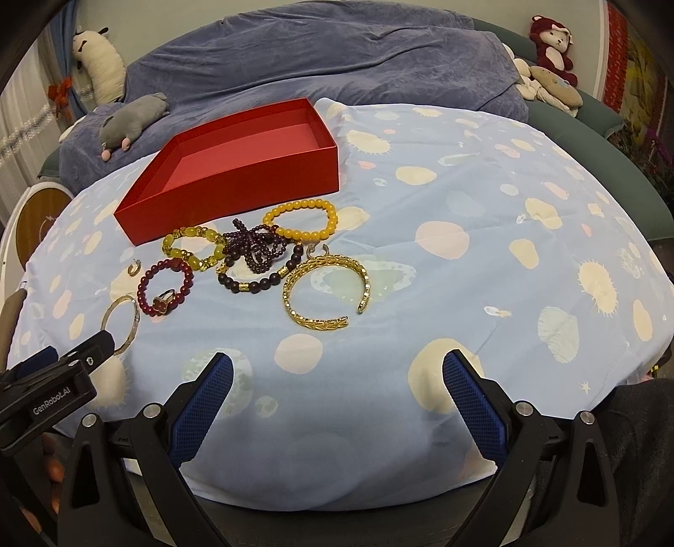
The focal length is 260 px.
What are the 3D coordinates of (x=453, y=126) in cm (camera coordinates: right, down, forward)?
(20.4, -27.8, 36.8)

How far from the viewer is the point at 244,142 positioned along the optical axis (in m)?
0.360

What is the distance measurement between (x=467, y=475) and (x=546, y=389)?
2.96 inches

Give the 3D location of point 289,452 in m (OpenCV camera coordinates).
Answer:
(-0.026, 0.090, 0.117)

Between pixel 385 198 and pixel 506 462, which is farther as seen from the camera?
pixel 385 198

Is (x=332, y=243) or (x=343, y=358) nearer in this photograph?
(x=343, y=358)

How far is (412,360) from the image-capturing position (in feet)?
0.471

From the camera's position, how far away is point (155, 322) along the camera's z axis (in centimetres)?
17.2

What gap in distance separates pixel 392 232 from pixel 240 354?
148 mm

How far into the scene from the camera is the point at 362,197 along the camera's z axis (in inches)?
9.42

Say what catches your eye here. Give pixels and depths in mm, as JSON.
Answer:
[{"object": "gold woven cuff", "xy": [323, 290], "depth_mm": 179}]

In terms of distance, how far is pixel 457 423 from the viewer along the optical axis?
0.117 metres

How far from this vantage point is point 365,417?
0.415ft

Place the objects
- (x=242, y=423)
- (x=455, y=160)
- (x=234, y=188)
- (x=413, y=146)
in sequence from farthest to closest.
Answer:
(x=413, y=146) → (x=455, y=160) → (x=234, y=188) → (x=242, y=423)

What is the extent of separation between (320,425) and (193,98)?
155.1 centimetres

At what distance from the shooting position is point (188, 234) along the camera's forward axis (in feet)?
0.752

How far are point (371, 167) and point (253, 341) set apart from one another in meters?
0.222

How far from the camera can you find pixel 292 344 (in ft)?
0.512
